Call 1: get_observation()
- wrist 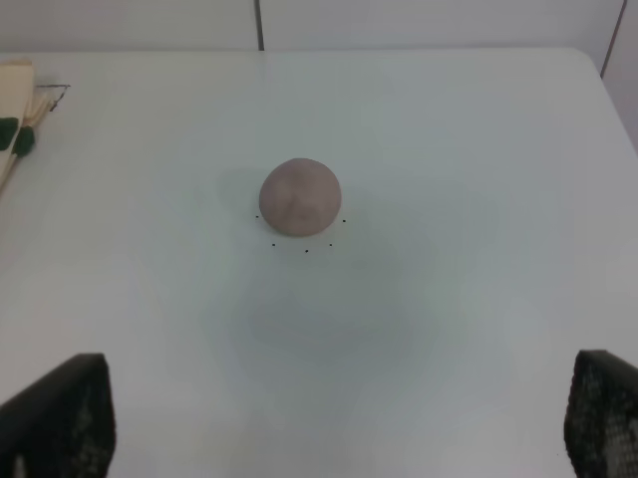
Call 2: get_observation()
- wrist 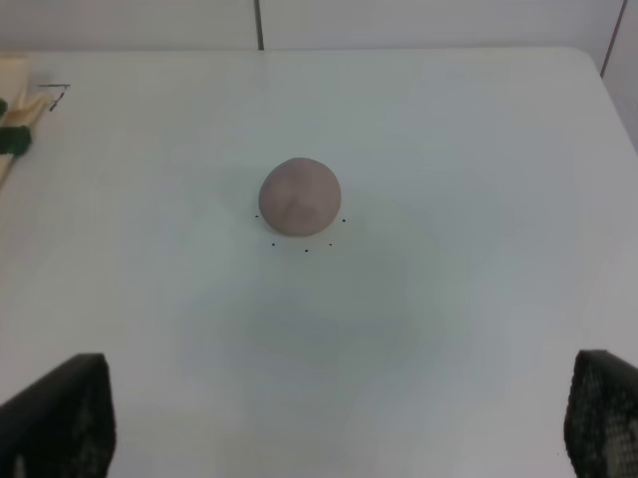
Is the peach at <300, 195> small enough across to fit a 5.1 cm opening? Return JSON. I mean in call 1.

{"value": false}

